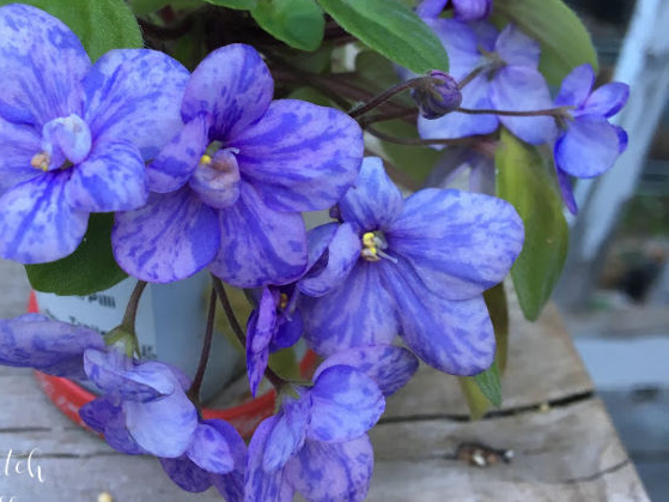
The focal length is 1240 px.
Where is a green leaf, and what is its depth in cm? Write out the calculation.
Location: (536, 221)
Edge pixels: (517, 139), (539, 314)
Size in pixels = sqrt((539 - 517)^2 + (314 - 139)^2) = 176 px
Real size: about 3.6 cm
Depth = focal length * real size / size in pixels = 1240 * 3.6 / 176 = 25.4 cm
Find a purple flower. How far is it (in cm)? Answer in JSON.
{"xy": [44, 131], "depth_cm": 20.2}
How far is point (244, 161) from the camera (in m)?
0.21
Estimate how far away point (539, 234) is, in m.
0.26
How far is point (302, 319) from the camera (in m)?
0.23
